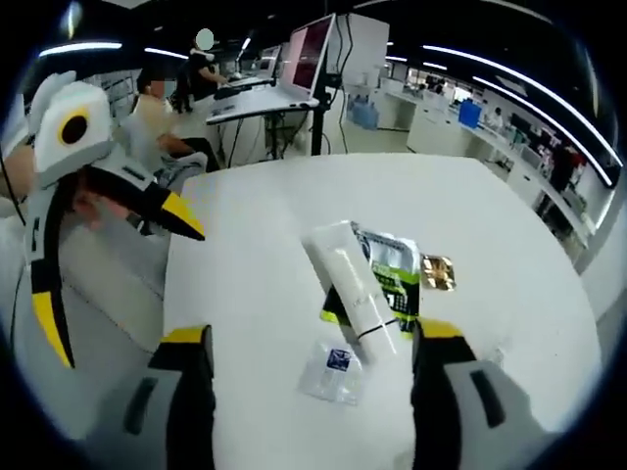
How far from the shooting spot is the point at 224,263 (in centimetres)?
25.3

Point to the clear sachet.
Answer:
(333, 370)

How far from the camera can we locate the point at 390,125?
3.06 metres

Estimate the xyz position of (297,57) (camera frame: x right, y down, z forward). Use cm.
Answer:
(-4.2, -51.6, 43.4)

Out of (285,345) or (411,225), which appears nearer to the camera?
(285,345)

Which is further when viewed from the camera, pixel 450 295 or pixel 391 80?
pixel 391 80

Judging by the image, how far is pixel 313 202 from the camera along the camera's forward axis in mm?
354

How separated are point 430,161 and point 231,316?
0.68 m

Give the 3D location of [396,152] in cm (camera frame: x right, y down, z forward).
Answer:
(112.9, -109.2, 243.6)

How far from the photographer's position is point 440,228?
32.8cm

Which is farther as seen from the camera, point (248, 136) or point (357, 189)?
point (248, 136)

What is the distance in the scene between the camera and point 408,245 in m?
0.29

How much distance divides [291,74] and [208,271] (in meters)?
0.58

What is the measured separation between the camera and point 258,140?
1.57 metres

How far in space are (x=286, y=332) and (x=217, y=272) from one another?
11.8cm

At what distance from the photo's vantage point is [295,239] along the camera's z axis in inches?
11.45

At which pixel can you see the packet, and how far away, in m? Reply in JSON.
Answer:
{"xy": [398, 277], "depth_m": 0.249}

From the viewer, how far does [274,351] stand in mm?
182

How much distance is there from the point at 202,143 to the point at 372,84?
3.20 m

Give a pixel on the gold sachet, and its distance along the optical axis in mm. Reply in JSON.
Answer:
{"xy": [437, 271], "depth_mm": 259}
